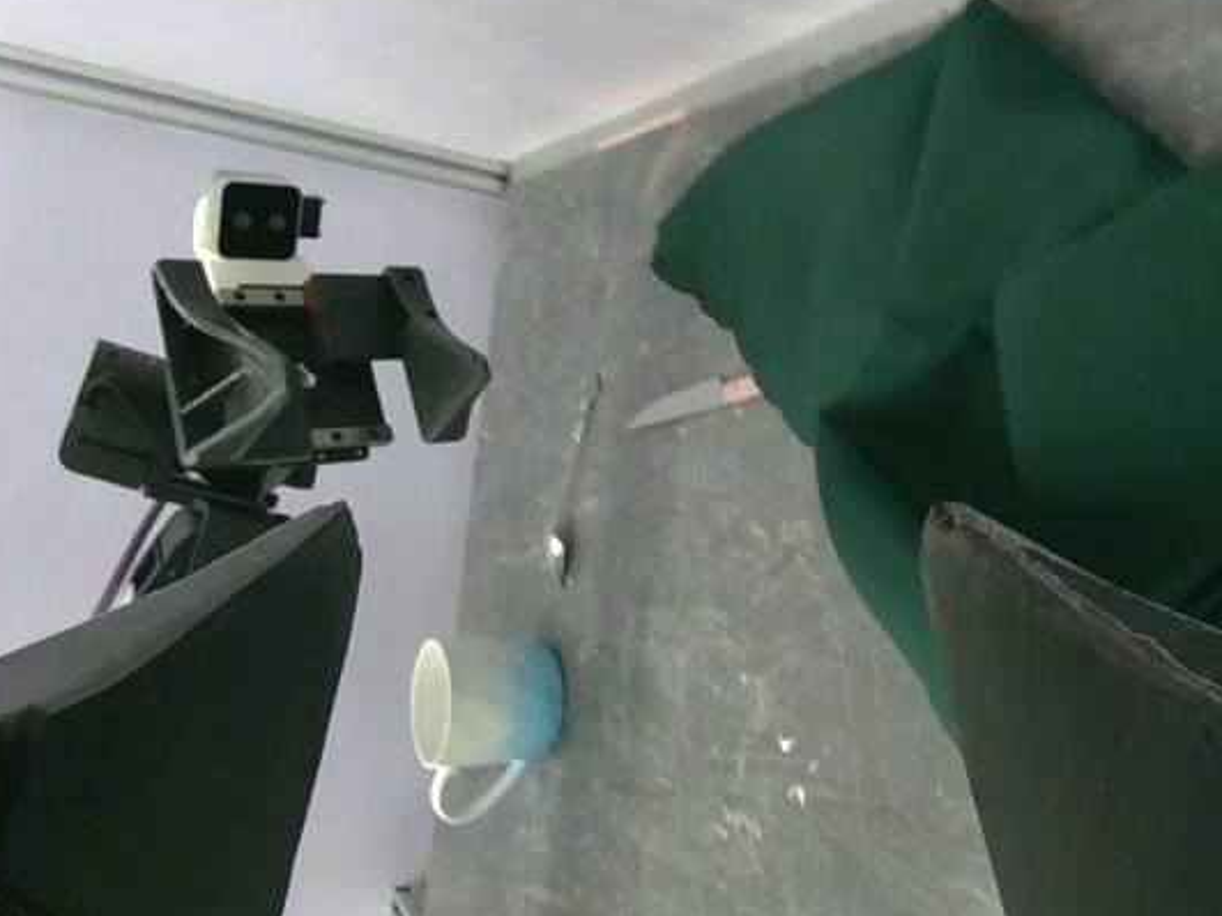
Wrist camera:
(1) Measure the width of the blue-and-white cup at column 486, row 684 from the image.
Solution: Somewhere near 10.6 centimetres.
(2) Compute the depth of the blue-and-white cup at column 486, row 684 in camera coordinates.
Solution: About 68.4 centimetres from the camera.
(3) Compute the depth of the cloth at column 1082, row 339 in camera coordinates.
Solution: 30.1 centimetres or so.
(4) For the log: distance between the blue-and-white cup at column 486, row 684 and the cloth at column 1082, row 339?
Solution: About 50.0 centimetres.
